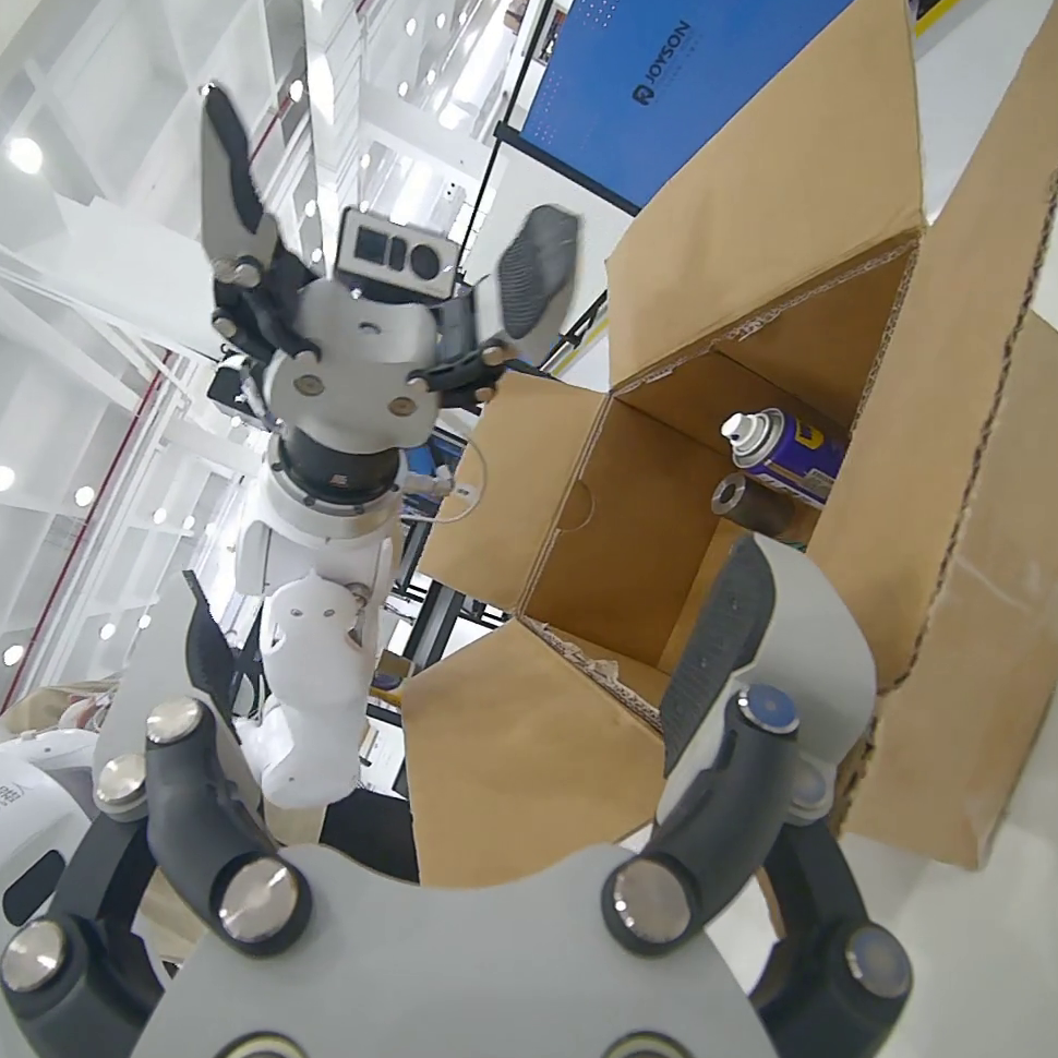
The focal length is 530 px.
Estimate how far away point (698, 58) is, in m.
2.002
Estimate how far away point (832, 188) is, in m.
0.240
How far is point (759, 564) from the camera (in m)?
0.089
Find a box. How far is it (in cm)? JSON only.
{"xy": [1000, 465], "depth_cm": 21.4}
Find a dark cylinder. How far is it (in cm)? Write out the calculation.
Pixel: (744, 506)
Endpoints: (714, 488), (792, 525)
Size in the image = √((792 − 714)² + (525 − 488)²) = 86 px
True size ≈ 6.8 cm
Depth = focal length × true size / size in the image = 530 × 6.8 / 86 = 41.9 cm
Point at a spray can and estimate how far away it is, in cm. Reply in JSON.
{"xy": [771, 442], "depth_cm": 34.0}
